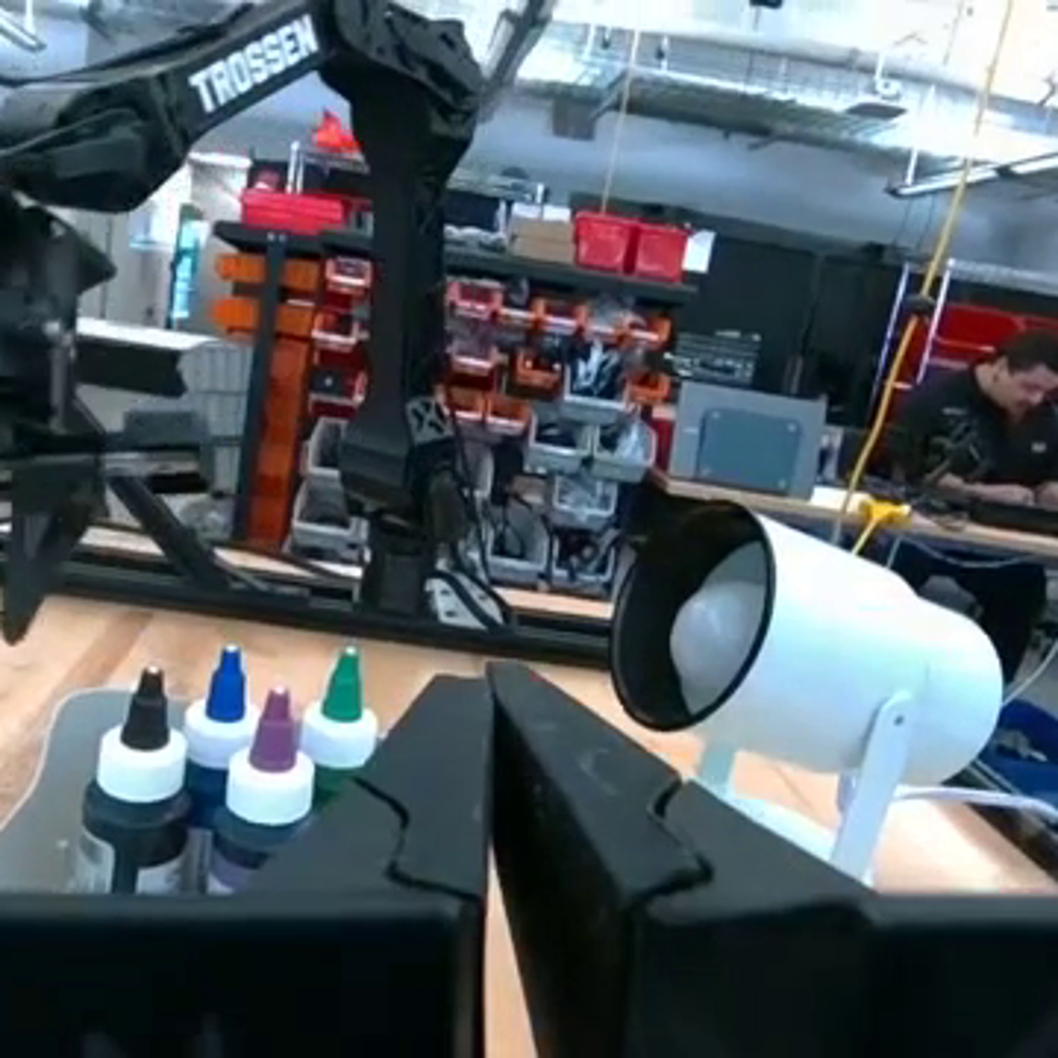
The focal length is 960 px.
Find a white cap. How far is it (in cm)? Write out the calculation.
Pixel: (136, 774)
Edge pixels: (99, 762), (184, 770)
Size in pixels = √((184 - 99)² + (770 - 762)²) = 85 px
Actual size ≈ 2.7 cm
Distance = focal length · actual size / size in pixels = 960 · 2.7 / 85 = 30.5 cm
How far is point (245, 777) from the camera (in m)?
0.29
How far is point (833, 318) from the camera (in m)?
4.58
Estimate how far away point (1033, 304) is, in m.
4.73
